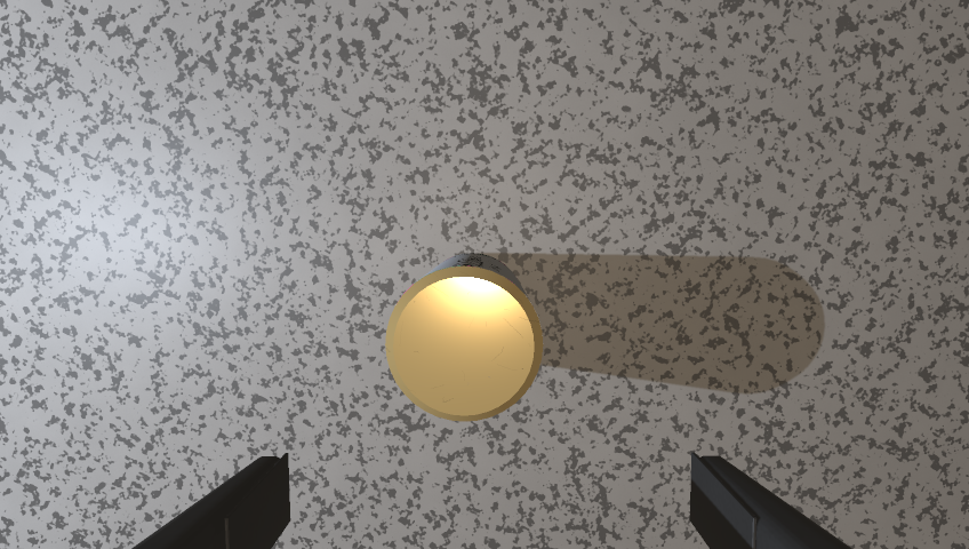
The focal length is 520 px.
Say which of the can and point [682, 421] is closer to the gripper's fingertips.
the can
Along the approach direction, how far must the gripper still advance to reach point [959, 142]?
approximately 23.2 cm
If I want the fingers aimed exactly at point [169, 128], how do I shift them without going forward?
left: 20.0 cm and up: 11.6 cm
